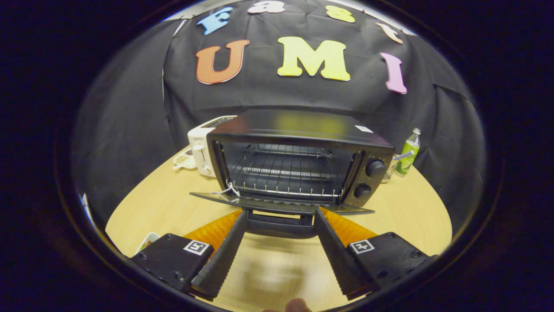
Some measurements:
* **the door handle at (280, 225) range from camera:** 14 cm
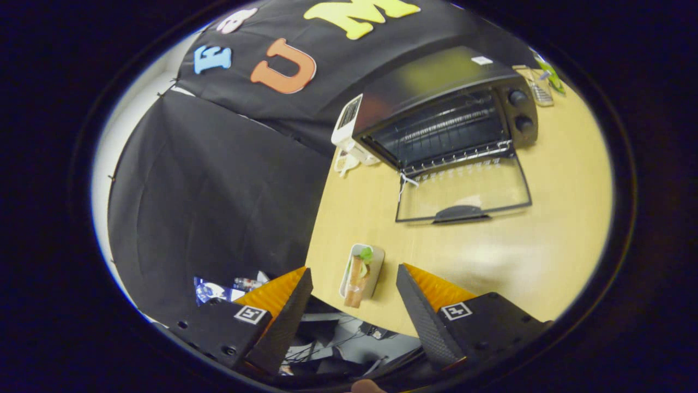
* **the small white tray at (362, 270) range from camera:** 26 cm
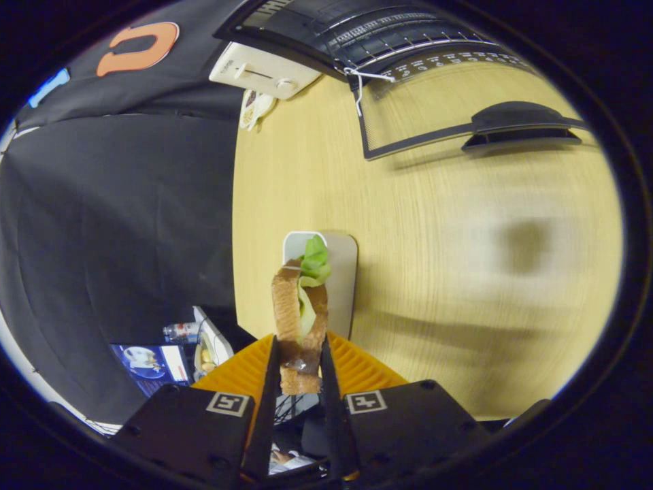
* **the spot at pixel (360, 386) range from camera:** 8 cm
